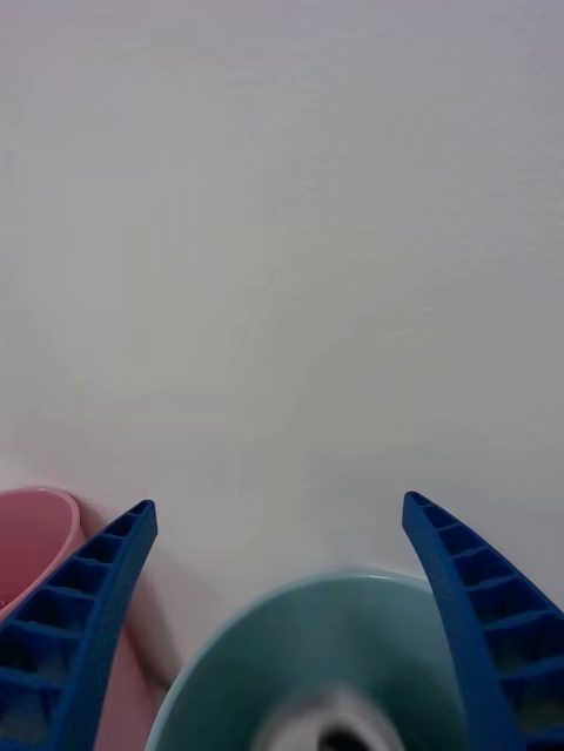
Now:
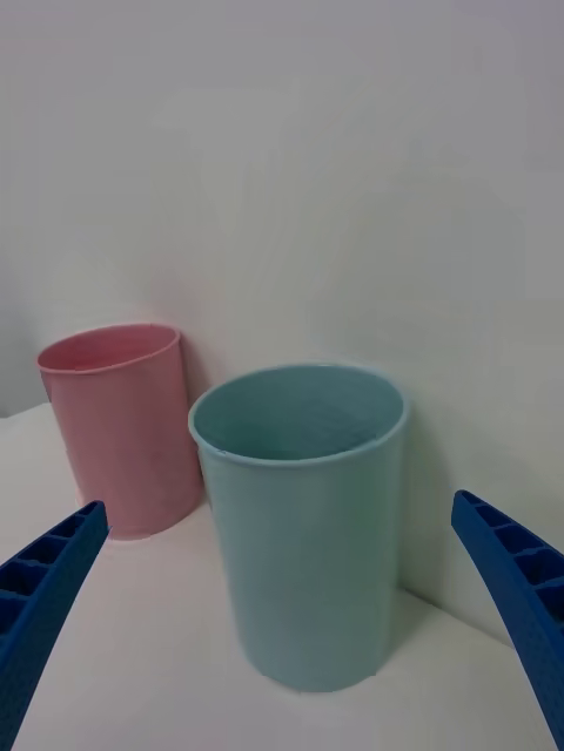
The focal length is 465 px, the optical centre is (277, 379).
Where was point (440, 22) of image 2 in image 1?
out of view
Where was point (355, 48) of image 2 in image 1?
[350, 30]
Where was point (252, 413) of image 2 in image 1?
[234, 686]
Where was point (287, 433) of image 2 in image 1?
[294, 685]
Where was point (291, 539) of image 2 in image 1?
out of view
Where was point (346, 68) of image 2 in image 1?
[331, 73]
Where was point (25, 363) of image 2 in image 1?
out of view
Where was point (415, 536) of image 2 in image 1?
out of view
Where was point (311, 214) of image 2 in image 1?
[285, 340]
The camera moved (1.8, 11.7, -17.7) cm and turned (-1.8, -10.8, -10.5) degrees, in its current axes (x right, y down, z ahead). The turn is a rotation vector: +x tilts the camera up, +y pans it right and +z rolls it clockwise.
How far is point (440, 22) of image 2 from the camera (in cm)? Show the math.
Same point in image 1: out of view, so can't triangulate
Depth ≈ 27.4 cm
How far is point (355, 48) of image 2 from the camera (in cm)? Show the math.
Same point in image 1: (350, 30)
Lens distortion: too large to triangulate
Depth ≈ 31.3 cm
